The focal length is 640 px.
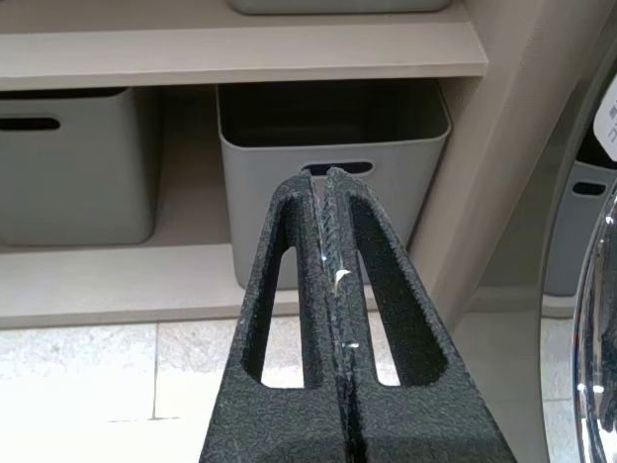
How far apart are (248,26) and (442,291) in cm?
42.1

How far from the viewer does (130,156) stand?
0.786 meters

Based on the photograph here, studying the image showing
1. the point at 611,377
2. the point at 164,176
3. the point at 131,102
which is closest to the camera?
the point at 611,377

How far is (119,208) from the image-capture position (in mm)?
861

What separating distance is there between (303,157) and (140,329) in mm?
387

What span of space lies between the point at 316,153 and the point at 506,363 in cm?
28.4

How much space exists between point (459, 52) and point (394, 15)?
3.07 inches

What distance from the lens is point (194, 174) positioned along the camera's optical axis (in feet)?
3.376

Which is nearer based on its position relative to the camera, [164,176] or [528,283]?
[528,283]

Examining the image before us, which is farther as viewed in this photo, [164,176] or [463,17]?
[164,176]

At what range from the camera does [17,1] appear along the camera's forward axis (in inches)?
24.39

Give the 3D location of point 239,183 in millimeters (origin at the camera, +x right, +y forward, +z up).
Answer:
(-81, 731, 56)

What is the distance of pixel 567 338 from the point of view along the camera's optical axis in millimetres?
479

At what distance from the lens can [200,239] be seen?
0.960m

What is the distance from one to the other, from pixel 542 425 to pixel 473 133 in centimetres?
28.7

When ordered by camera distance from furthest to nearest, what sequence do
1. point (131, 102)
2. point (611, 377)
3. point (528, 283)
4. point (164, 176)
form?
point (164, 176) → point (131, 102) → point (528, 283) → point (611, 377)

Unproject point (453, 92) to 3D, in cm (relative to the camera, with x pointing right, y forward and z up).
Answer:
(15.5, 69.4, 15.1)

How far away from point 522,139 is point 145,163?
0.474m

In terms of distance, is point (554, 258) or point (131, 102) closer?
point (554, 258)

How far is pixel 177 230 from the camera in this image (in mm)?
965

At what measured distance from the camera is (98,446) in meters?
0.811

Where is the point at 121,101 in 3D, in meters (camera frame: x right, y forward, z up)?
(-0.214, 0.706, 0.148)

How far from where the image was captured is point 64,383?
845 mm
